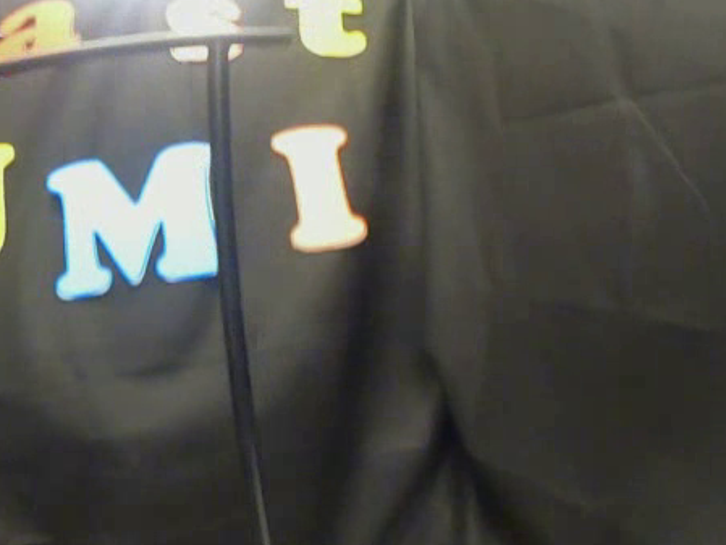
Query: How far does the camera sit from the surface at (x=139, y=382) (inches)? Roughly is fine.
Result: about 34 in
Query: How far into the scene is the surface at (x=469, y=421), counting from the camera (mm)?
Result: about 975 mm
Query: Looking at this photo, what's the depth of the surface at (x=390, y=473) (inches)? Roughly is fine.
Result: about 42 in
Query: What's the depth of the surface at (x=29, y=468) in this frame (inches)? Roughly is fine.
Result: about 30 in
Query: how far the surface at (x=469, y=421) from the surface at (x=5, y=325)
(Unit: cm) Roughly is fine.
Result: about 94 cm
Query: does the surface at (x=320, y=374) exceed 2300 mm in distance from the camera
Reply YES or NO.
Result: NO
